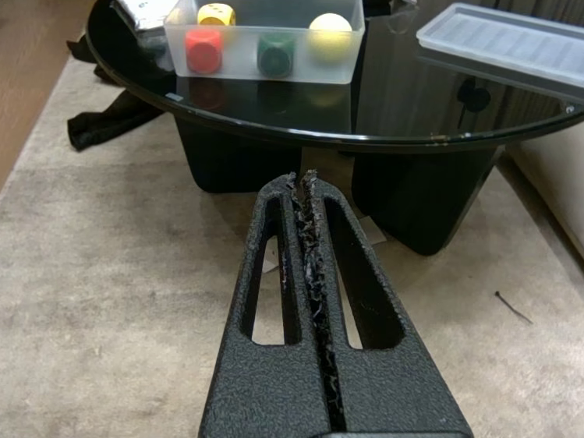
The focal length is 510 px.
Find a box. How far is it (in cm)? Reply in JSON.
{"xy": [267, 43], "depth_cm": 65.1}
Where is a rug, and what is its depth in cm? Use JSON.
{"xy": [63, 366], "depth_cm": 82.8}
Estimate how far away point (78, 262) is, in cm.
100.7
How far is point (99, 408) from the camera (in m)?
0.77
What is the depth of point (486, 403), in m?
0.78
